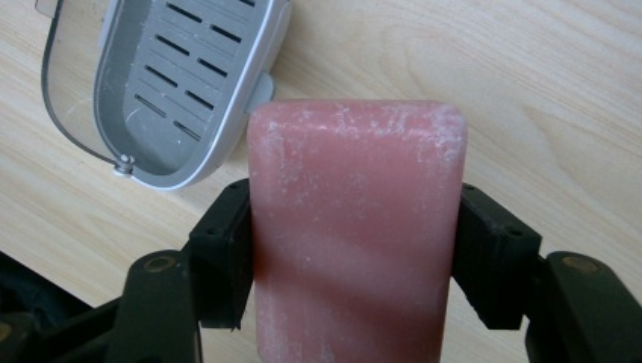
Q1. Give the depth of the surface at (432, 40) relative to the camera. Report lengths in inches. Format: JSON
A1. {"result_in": 6.8}

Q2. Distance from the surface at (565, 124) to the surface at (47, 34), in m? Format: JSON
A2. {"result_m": 0.308}

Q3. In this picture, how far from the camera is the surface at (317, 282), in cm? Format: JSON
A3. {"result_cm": 7.8}

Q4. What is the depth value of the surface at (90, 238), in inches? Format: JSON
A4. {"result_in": 9.1}

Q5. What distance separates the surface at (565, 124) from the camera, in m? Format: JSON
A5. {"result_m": 0.170}

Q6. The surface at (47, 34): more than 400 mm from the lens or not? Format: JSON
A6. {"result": false}

